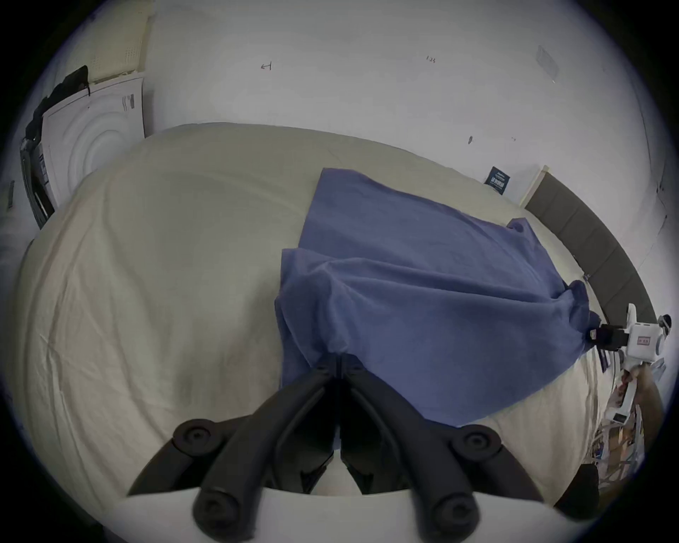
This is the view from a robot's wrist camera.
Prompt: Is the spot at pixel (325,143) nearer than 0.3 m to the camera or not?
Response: no

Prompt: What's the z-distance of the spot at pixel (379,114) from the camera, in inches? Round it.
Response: The camera is 26 in from the spot at pixel (379,114).

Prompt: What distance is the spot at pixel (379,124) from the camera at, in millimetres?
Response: Estimated at 699 mm.

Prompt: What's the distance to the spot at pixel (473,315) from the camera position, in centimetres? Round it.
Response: It's about 19 cm away.

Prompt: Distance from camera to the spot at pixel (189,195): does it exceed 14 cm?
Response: yes

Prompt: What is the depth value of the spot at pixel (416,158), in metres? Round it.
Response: About 0.69 m from the camera.

